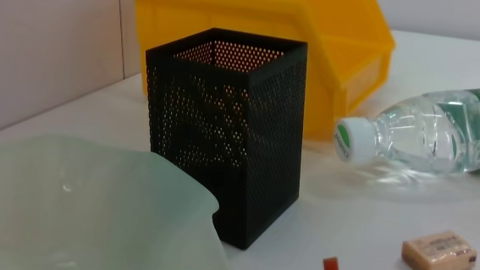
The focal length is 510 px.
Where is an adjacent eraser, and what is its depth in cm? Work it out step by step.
Position in the image: (437, 256)
Opposite edges: (408, 264), (470, 246)
Size in the image = sqrt((470 - 408)^2 + (264 - 246)^2) = 65 px
Physical size: about 3.5 cm
Distance = focal length * physical size / size in the image = 510 * 3.5 / 65 = 27.5 cm
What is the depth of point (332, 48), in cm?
51.5
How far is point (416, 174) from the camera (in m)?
0.39
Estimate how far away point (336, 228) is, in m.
0.32
